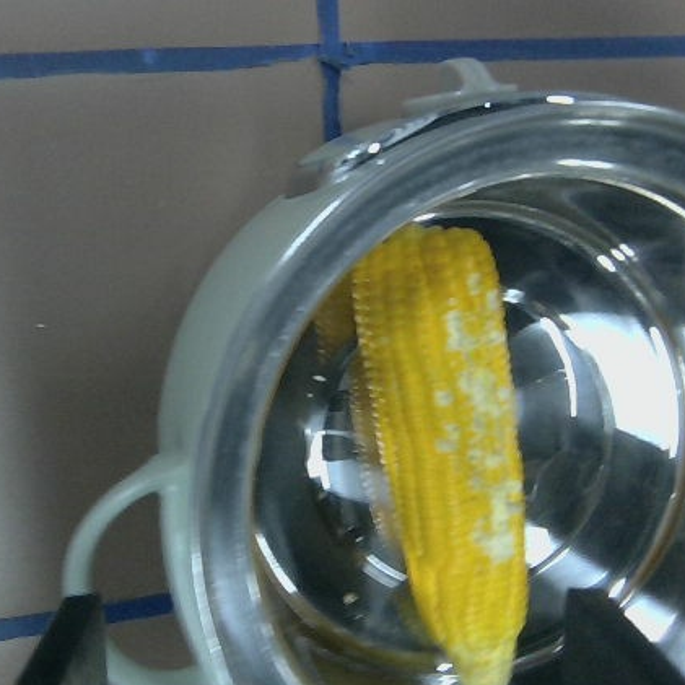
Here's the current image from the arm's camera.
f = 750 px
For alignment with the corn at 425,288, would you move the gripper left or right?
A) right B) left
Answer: A
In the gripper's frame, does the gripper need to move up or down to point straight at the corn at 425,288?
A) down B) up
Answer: B
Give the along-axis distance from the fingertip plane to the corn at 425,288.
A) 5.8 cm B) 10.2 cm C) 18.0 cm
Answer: B
